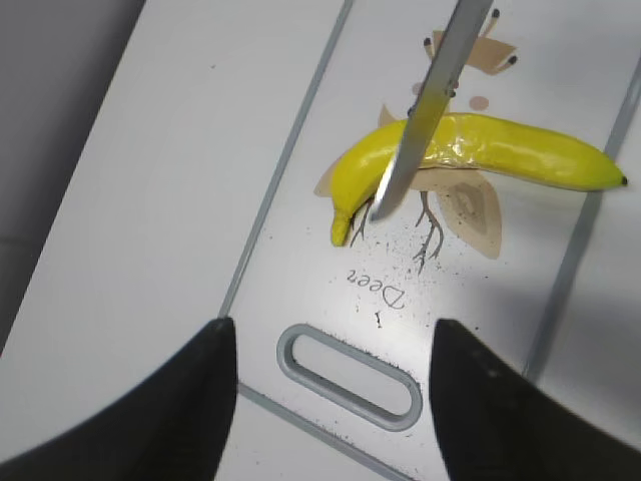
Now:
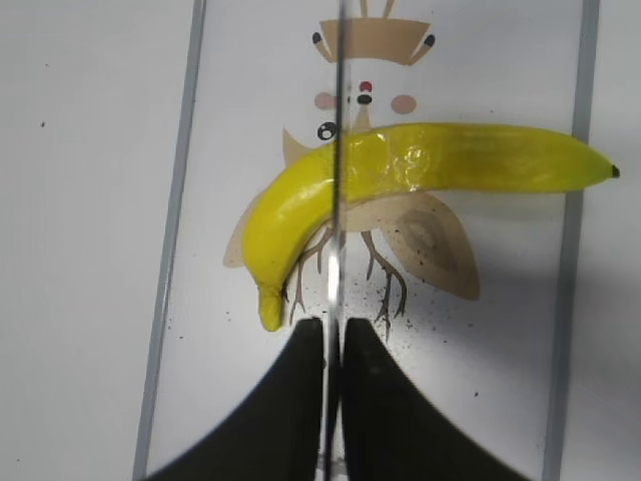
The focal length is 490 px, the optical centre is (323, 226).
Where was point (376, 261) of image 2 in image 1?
[425, 214]
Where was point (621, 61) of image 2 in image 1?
out of view
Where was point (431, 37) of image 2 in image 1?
[514, 57]
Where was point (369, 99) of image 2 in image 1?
[453, 94]
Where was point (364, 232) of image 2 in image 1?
[422, 191]
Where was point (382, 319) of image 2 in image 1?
[419, 257]
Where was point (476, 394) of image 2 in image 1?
[476, 328]
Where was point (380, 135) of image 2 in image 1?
[452, 118]
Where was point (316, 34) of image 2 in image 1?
[427, 39]
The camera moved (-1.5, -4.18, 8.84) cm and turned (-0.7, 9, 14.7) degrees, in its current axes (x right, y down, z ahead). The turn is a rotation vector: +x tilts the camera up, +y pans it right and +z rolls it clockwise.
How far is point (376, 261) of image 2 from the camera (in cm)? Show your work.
Same point in image 1: (425, 214)
Lens distortion: small
With the camera's turn undone = (425, 214) rotated by (0.7, -9, -14.7) degrees = (340, 193)
Disparity in y = 193 - 261 = -68 px
Pixels from centre = 193 - 226 = -33 px
Depth = (focal length * move down - pixels from centre * move ahead) / disparity = (490 * (-4.18) - (-33) * 8.84) / (-68) = (-2048.2 - (-291.72)) / (-68) = -1756.48 / (-68) = 25.8 cm
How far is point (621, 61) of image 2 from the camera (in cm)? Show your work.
Same point in image 1: out of view, so can't triangulate
Estimated depth ~ 24.3 cm
